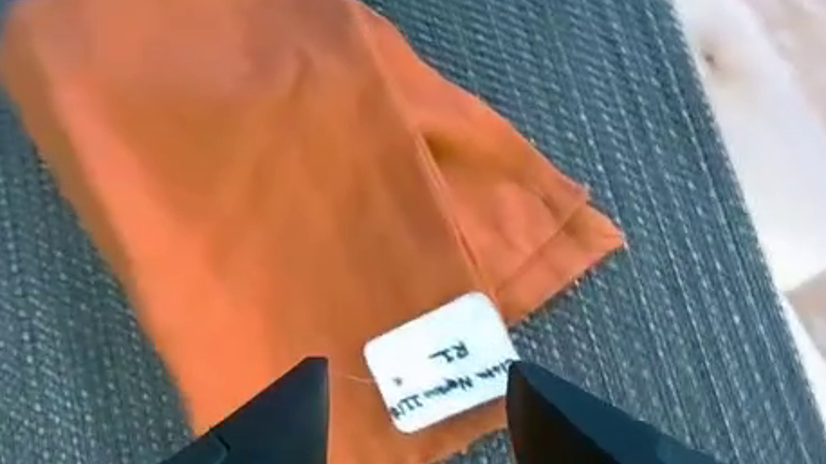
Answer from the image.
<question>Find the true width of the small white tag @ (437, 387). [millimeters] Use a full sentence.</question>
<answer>Edge to edge, the small white tag @ (437, 387) spans 52 mm.</answer>
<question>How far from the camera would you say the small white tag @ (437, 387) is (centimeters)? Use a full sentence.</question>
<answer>Looking through the camera, the small white tag @ (437, 387) is about 22.0 cm away.</answer>
